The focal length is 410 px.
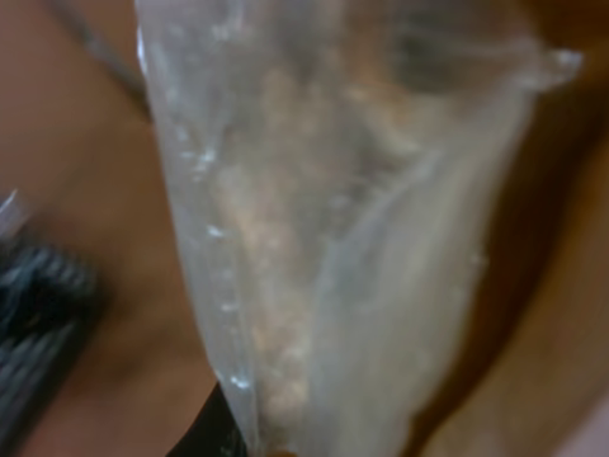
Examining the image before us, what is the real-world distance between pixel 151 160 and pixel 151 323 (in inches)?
13.70

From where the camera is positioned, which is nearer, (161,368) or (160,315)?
(161,368)

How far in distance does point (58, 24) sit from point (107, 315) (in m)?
0.65

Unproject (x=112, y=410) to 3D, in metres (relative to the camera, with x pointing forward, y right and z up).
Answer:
(0.552, -0.253, -0.240)

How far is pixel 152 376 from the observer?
1.826ft

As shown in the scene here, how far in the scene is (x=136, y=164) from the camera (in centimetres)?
82.1

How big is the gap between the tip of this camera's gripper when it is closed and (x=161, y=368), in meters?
0.53

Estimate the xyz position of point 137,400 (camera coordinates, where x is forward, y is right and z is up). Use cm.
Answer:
(54.7, -21.8, -22.5)

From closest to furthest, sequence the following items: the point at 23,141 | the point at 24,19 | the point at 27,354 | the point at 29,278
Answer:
the point at 29,278
the point at 27,354
the point at 24,19
the point at 23,141

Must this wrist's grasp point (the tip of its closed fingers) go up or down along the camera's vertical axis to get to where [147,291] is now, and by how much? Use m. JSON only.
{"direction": "down", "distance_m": 0.061}

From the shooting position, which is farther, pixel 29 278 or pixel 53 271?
pixel 53 271

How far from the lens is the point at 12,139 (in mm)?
899

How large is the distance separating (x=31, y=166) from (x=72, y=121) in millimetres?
139

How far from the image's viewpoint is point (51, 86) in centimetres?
92.3

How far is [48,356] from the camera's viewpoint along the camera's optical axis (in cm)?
59.8

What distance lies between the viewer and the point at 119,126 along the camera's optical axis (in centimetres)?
91.8

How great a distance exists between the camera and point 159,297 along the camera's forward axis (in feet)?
2.05

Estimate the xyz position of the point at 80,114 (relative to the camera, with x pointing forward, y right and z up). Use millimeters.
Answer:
(957, -510, 260)

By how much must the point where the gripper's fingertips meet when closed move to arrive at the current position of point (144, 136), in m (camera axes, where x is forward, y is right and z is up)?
(0.769, -0.335, 0.225)

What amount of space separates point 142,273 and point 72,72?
22.43 inches

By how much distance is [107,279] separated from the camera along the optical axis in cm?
68.1

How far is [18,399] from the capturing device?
0.57 metres

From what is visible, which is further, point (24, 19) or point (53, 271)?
point (24, 19)

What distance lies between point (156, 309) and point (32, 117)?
0.60 metres

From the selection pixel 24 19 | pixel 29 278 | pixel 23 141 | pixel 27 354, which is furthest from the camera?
pixel 23 141

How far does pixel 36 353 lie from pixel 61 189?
40.3 centimetres
